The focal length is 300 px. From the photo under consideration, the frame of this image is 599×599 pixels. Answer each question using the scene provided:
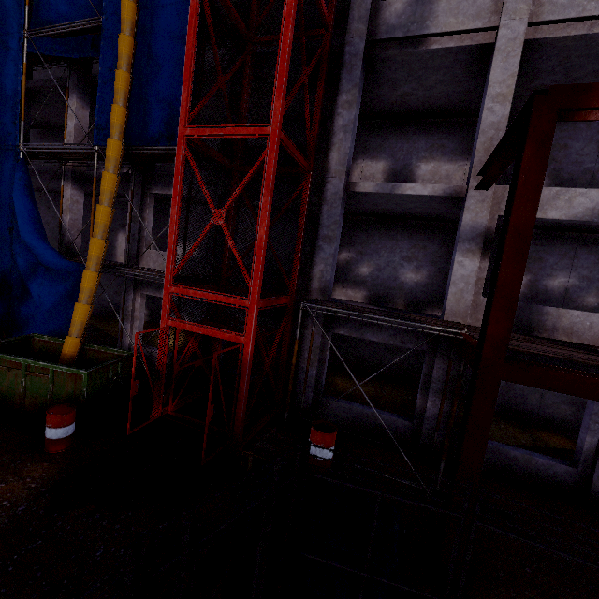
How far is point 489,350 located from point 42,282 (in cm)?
1401

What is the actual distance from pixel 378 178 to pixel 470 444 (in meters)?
10.9

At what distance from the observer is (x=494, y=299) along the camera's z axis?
4.61m

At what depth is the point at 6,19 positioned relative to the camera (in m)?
11.2

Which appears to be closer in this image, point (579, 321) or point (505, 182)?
point (579, 321)

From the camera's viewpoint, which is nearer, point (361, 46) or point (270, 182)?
point (270, 182)

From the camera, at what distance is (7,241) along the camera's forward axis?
1186 centimetres

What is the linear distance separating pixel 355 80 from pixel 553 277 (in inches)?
382

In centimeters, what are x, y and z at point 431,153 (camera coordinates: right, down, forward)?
(531, -587, 1201)

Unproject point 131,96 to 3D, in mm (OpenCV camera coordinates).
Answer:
(-5294, -6385, 9438)

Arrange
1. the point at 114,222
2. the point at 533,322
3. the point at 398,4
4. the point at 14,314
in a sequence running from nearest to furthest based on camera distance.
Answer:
the point at 533,322 → the point at 398,4 → the point at 14,314 → the point at 114,222

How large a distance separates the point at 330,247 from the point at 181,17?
7.93 m

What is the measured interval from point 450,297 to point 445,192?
298cm

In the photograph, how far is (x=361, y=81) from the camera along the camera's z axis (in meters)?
9.11

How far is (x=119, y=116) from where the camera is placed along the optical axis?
893cm

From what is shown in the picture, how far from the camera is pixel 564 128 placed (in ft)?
34.7

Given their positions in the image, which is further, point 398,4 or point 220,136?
point 398,4

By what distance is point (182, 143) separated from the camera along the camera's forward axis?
24.9ft

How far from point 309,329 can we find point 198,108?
22.9 ft

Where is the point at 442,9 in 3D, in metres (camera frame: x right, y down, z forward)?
(3.89, -7.89, 8.16)

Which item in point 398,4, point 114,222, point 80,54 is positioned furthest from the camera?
point 114,222

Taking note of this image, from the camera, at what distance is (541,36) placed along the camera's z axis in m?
7.59

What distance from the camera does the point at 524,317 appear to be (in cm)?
790
